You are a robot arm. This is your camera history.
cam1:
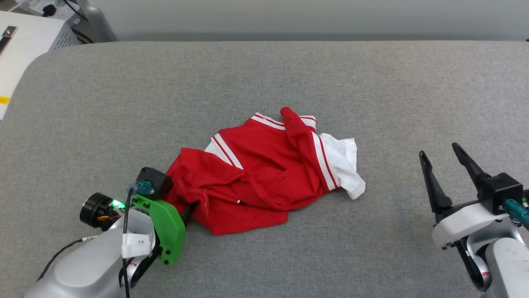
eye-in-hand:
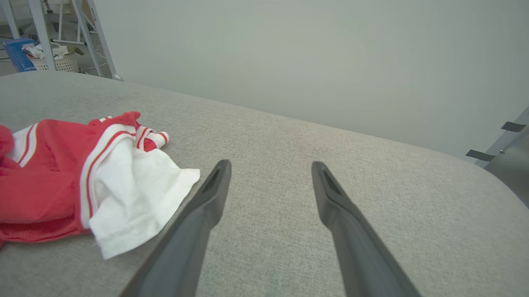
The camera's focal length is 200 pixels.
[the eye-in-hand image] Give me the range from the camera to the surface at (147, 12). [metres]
I'd say 0.553 m.
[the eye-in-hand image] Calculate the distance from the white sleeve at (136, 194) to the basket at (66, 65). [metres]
The distance is about 1.541 m.
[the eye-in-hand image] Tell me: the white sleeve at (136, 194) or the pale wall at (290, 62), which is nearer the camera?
The white sleeve is closest.
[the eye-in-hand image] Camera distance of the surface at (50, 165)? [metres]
Approximately 0.193 m.
